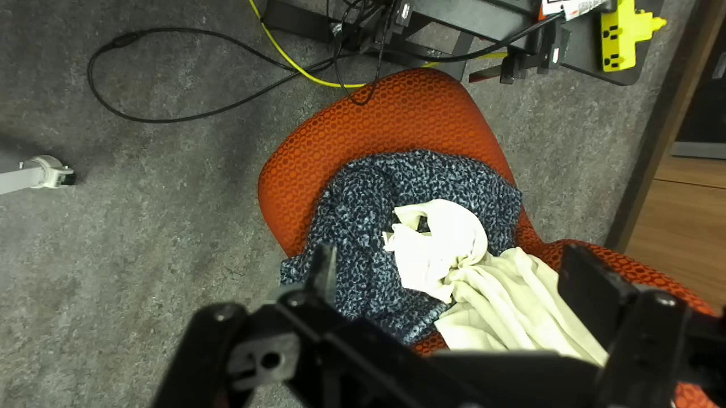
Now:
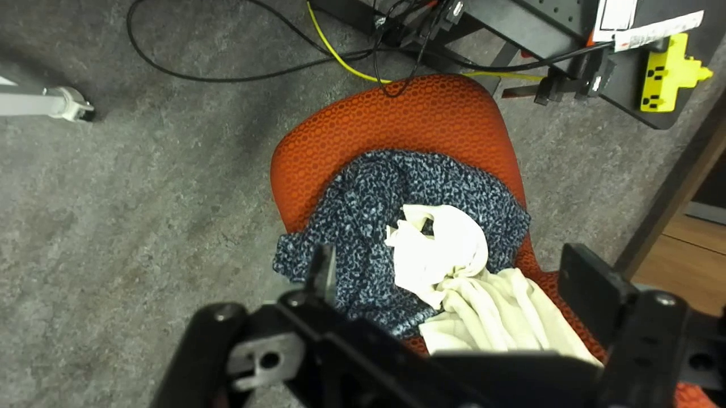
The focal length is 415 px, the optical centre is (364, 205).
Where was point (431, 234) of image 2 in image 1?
[427, 231]
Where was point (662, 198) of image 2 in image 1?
[647, 143]
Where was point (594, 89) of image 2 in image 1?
[554, 61]
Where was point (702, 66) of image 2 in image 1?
[654, 16]
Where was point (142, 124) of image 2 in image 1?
[124, 177]
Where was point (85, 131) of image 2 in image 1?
[70, 195]
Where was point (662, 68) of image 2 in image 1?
[616, 27]
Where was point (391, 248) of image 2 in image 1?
[391, 253]
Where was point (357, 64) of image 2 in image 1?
[323, 74]
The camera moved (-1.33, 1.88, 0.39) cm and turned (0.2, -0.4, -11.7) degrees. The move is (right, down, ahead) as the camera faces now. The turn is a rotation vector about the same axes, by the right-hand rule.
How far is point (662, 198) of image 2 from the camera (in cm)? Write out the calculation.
In image 1: (647, 143)
Lens distortion: small
Without the rotation = (647, 143) rotated by (-0.2, 0.4, 11.7) degrees = (658, 203)
Parallax in y = 203 - 198 = 5 px, too small to triangulate
Estimated depth: about 147.2 cm
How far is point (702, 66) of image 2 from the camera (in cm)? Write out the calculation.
In image 1: (654, 16)
Lens distortion: small
Without the rotation = (654, 16) rotated by (-0.2, 0.4, 11.7) degrees = (690, 80)
Parallax in y = 80 - 66 = 14 px
Pixels from centre = 80 - 205 = -125 px
Depth = (focal length * move down - pixels from centre * move ahead) / parallax = (415 * 1.88 - (-125) * 0.39) / 14 = (780.2 - (-48.75)) / 14 = 828.95 / 14 = 59.2 cm
